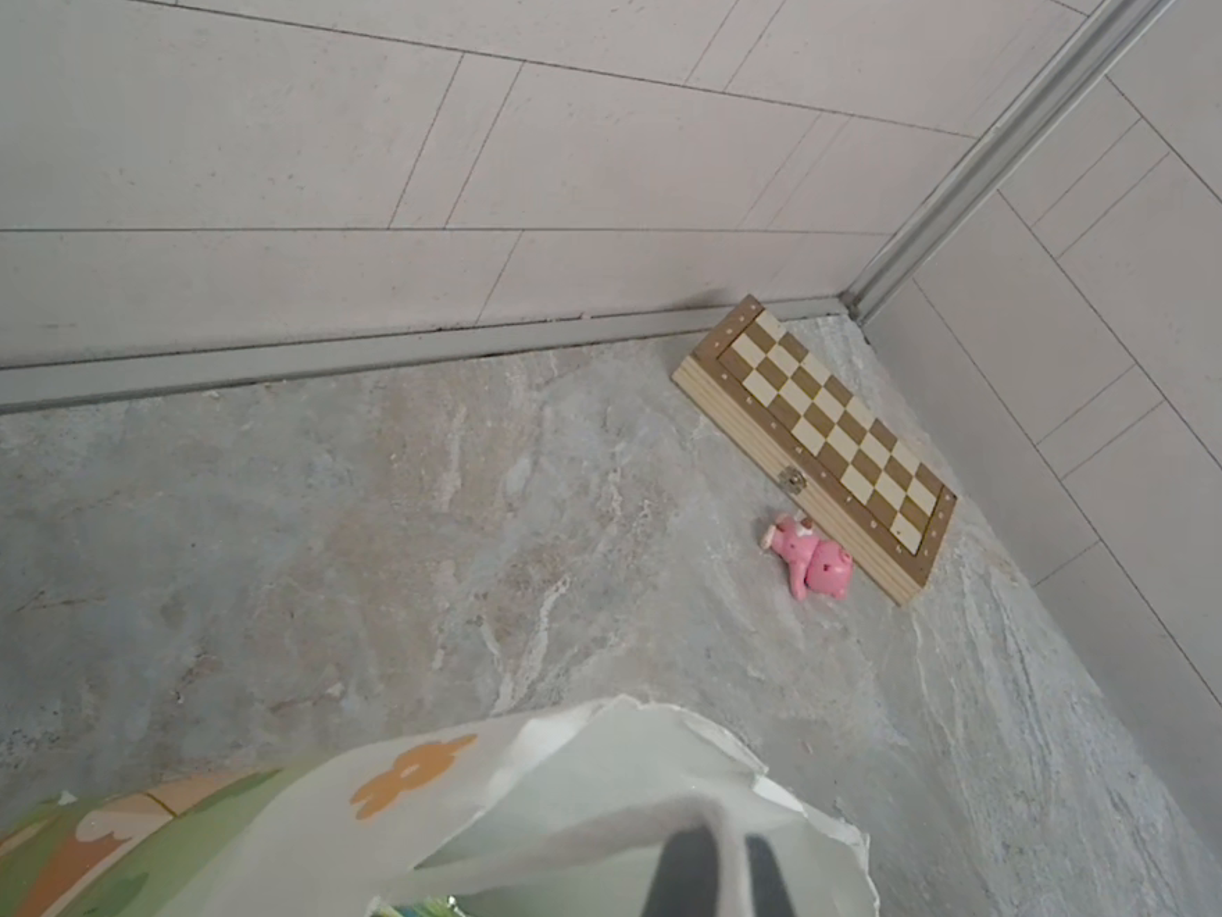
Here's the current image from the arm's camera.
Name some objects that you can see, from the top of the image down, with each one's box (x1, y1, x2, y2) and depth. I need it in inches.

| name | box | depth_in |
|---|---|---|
| wooden chessboard box | [673, 297, 957, 604] | 28.7 |
| pink toy | [761, 514, 854, 600] | 26.3 |

